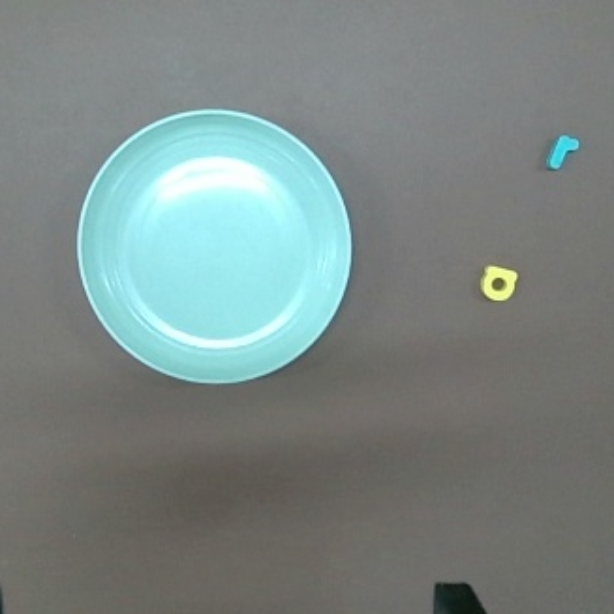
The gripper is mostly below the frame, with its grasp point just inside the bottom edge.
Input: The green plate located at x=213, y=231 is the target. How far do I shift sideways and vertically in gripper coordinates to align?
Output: left 3.1 cm and up 9.7 cm
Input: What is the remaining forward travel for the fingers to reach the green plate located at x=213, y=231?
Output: about 38.9 cm
